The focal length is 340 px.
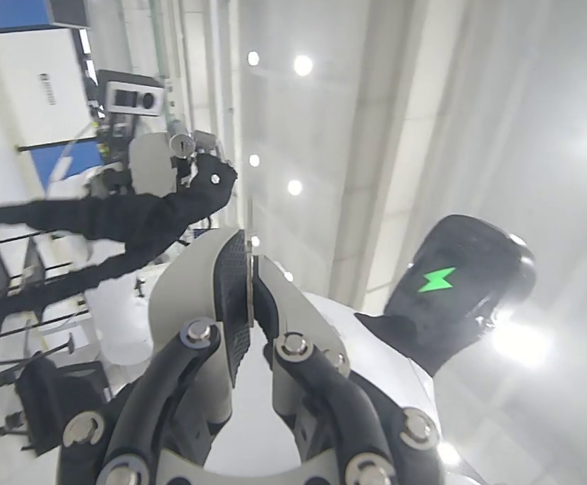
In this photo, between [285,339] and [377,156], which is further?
[377,156]

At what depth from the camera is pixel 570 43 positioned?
248.5cm

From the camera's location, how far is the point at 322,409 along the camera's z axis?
76 mm

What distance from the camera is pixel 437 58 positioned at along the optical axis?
9.967 feet

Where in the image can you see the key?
[250,243]

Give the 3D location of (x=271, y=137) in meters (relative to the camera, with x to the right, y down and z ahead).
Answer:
(-0.295, -1.402, 4.537)

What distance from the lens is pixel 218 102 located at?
4.304 meters

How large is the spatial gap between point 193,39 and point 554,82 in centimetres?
382.4

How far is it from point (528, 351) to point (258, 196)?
363.7 centimetres

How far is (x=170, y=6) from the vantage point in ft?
12.788

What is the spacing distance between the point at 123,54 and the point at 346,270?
12.492ft

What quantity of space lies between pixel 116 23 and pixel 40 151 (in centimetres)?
188.4

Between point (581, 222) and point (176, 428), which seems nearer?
point (176, 428)

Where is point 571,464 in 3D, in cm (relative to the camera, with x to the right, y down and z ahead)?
(254.6, 201.5, 312.9)

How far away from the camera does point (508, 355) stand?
132.88 inches

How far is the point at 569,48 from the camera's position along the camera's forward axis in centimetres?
250.1

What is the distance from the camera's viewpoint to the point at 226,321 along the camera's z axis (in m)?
0.100

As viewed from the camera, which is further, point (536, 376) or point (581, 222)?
point (536, 376)
